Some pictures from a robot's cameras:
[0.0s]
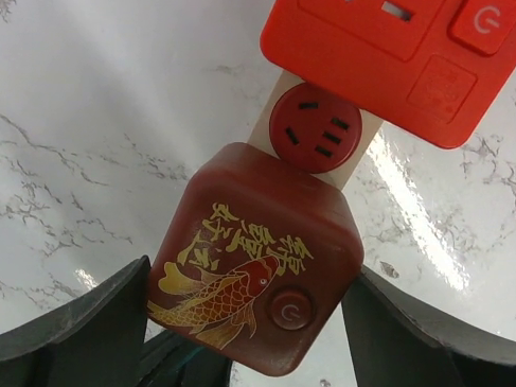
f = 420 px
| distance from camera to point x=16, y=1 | 19.2 centimeters |
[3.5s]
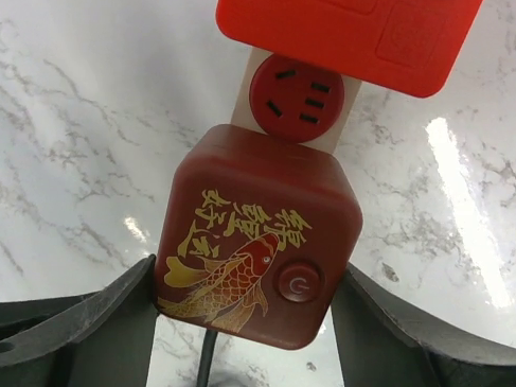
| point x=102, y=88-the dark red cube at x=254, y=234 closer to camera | the dark red cube at x=254, y=234 |
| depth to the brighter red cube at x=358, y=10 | 10.3 centimeters |
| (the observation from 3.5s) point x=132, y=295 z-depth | 10.9 centimeters |
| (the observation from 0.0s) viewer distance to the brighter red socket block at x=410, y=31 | 10.0 centimeters |
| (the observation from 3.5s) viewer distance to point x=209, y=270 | 12.4 centimeters |
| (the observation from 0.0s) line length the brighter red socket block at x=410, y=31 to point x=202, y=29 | 11.4 centimeters |
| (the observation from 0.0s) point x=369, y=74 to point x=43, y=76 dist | 16.6 centimeters |
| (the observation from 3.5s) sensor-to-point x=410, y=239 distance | 21.1 centimeters |
